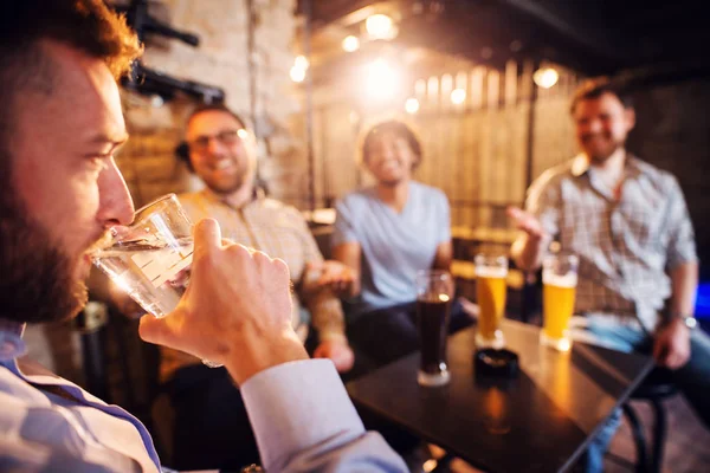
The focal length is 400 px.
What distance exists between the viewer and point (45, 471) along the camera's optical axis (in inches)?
16.3

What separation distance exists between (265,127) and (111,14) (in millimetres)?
1802

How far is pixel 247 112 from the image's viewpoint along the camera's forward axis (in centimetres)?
238

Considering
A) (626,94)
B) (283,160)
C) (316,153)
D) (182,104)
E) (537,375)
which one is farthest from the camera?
(316,153)

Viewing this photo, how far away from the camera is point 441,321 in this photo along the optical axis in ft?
3.89

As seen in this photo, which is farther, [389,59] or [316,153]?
[316,153]

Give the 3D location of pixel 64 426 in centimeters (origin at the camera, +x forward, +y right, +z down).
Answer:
(47, -34, 22)

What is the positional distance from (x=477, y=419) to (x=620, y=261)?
1659mm

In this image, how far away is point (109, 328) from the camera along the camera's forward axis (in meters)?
2.11

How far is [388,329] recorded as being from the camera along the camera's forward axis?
1951 millimetres

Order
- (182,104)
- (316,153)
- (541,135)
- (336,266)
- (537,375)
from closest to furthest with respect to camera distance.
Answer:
(537,375), (336,266), (182,104), (541,135), (316,153)

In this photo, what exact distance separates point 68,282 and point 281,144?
213 cm

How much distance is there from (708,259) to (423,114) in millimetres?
4064

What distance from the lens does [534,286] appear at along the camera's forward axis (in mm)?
2064

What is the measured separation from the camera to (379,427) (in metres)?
1.56

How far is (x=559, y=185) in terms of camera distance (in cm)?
229

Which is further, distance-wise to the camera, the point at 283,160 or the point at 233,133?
the point at 283,160

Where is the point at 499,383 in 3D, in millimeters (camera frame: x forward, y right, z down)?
(1160, 422, 429)

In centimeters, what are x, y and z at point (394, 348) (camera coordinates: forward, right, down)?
(188, 19, 53)

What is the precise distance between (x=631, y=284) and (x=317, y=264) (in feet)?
5.56

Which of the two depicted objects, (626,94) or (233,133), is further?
(626,94)

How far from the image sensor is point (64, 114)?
1.83 ft

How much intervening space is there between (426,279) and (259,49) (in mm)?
1902
